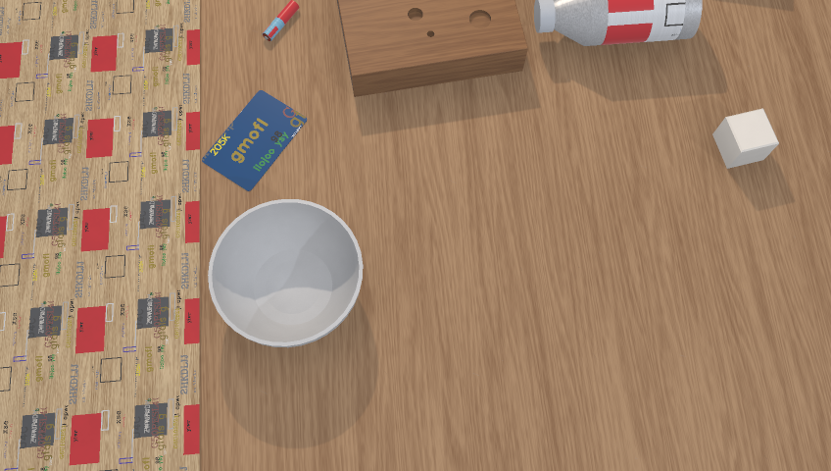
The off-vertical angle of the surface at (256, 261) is 50°.
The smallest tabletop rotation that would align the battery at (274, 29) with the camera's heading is 32°.
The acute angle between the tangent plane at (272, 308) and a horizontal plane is 5°.
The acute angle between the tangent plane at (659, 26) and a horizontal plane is 70°.
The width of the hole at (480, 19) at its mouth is 2.0 cm.
